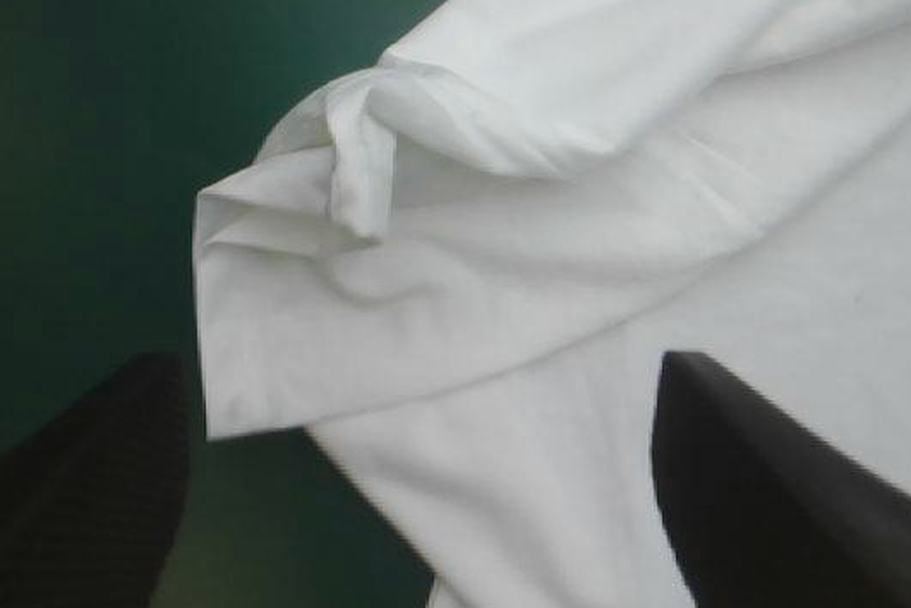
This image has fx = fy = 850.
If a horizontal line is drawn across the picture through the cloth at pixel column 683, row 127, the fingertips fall below it.
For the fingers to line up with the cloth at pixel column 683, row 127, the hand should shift 0.09 m right.
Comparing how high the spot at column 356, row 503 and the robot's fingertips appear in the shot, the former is lower.
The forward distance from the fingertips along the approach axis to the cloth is 0.18 m.
